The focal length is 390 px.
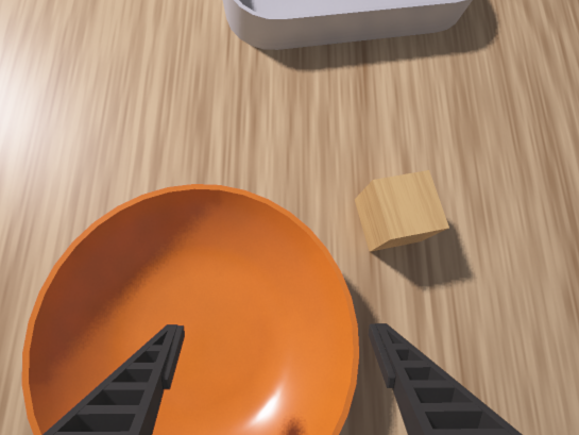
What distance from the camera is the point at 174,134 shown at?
0.258m

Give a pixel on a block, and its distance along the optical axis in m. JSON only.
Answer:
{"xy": [399, 211], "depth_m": 0.225}

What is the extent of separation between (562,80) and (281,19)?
0.226 m

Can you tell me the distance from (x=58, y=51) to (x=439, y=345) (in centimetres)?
31.6

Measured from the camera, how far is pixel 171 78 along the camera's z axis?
269 mm

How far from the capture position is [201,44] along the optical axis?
0.280 m

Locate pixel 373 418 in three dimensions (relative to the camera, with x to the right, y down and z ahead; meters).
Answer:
(0.047, 0.112, 0.227)

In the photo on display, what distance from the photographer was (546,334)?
255 mm

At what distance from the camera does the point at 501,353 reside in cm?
24.8

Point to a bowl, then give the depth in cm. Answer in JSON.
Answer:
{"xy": [232, 310], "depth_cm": 22.8}

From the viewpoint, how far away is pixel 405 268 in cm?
25.4

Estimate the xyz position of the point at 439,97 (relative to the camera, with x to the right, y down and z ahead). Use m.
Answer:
(0.110, -0.089, 0.295)

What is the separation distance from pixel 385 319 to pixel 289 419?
8.1 cm

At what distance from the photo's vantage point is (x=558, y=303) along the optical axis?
262 mm

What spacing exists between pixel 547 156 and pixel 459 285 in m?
0.123

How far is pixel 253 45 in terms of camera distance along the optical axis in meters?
0.284
